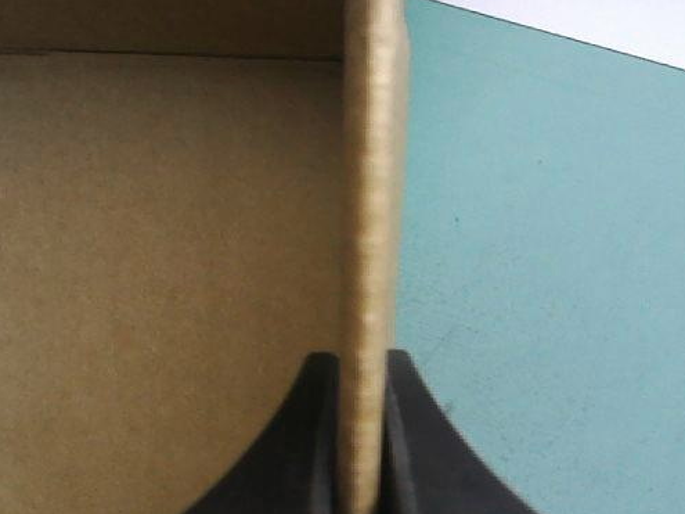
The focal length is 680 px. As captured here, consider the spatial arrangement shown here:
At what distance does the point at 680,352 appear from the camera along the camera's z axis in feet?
1.55

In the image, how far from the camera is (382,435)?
0.09 metres

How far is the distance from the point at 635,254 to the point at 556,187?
0.248ft

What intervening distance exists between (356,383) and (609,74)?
56.4 centimetres

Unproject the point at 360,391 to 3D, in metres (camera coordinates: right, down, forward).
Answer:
(0.002, 0.017, 0.088)

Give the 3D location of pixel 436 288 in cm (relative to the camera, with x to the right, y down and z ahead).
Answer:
(6.8, 2.3, 49.7)

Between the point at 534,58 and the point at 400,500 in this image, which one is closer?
the point at 400,500

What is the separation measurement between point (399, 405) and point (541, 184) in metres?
0.46

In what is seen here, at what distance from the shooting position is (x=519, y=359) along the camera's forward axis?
1.550 ft

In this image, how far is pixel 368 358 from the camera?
87mm

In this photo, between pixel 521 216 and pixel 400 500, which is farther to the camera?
pixel 521 216

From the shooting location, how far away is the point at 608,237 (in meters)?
0.51

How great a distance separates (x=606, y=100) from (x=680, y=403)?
250mm

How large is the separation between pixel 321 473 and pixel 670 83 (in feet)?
1.92

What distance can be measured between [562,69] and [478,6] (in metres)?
0.10

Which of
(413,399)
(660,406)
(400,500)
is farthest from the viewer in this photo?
(660,406)

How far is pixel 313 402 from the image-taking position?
99 millimetres

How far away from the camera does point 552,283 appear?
0.49 m

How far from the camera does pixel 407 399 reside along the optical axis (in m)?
0.10

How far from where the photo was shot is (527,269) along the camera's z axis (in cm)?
50.1

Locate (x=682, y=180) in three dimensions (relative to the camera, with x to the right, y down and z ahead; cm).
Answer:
(26.4, -5.9, 52.9)

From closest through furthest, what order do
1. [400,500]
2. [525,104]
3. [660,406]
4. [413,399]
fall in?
1. [400,500]
2. [413,399]
3. [660,406]
4. [525,104]

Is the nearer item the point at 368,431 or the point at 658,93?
the point at 368,431
